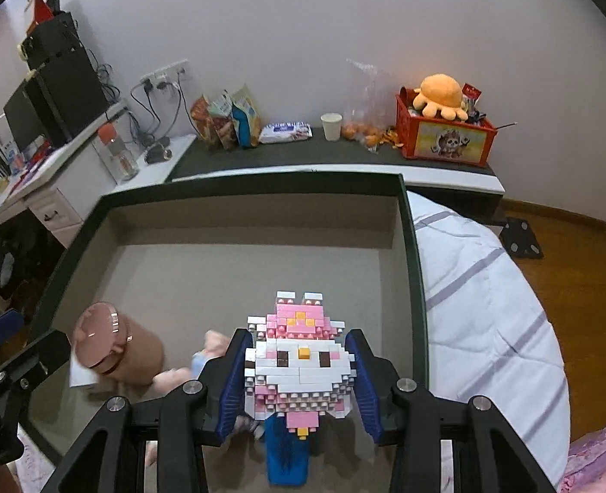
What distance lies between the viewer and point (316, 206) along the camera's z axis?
19.9 centimetres

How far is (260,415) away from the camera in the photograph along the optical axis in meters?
0.09

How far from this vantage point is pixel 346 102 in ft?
2.93

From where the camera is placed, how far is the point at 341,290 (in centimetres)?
18.3

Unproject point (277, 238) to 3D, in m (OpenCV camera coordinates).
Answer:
(-0.021, -0.007, 0.216)

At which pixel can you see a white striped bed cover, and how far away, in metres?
(491, 316), 0.153 metres

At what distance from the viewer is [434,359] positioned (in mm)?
143

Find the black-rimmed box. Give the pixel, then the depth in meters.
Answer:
[409, 250], 0.143 meters

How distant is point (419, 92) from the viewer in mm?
741

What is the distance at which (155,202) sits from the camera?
0.22 m

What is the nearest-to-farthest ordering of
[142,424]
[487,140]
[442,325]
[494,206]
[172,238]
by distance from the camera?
[142,424] → [442,325] → [172,238] → [487,140] → [494,206]

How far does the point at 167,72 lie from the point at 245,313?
3.642 ft

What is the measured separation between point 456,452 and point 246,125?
99.6 cm

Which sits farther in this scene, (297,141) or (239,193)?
(297,141)

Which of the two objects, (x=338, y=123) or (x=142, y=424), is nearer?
(x=142, y=424)

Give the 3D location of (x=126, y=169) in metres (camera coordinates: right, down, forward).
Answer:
(-0.708, -0.328, 0.874)

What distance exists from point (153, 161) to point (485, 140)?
1.24 m

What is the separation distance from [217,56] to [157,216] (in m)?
0.90

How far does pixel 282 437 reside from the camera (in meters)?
0.11
